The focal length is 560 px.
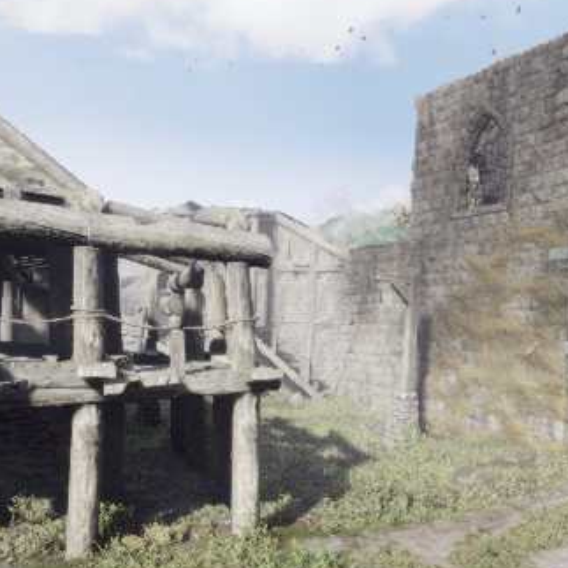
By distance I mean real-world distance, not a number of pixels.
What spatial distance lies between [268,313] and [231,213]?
869 inches

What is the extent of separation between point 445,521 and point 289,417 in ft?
43.2

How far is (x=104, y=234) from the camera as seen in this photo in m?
8.65

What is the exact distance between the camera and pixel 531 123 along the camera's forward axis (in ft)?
53.2

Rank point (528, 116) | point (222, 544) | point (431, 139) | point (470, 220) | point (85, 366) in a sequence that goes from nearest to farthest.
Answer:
point (85, 366) < point (222, 544) < point (528, 116) < point (470, 220) < point (431, 139)

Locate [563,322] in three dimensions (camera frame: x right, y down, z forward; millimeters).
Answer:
(7345, 1060, 14573)

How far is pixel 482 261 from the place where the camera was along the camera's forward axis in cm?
1700

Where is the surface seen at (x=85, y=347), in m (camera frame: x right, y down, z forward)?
(-2.89, 0.95, 8.21)

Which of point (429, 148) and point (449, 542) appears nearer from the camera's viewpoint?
point (449, 542)

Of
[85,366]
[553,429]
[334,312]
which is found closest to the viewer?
[85,366]

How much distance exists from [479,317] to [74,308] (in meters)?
12.4

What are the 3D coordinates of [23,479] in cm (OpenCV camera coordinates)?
(-453, 343, 962)

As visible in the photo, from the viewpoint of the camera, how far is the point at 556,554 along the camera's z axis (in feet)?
25.5

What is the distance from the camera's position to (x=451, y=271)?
18.0 m

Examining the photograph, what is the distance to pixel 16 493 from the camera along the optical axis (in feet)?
31.3

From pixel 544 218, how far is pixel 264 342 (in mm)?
18643

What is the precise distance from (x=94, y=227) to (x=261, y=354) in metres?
23.4

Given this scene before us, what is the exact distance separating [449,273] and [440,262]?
1.78 ft

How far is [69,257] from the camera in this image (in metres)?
10.5

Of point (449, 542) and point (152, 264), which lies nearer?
point (449, 542)

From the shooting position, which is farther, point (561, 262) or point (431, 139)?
point (431, 139)

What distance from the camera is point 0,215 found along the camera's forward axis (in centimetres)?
820

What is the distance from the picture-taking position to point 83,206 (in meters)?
8.85
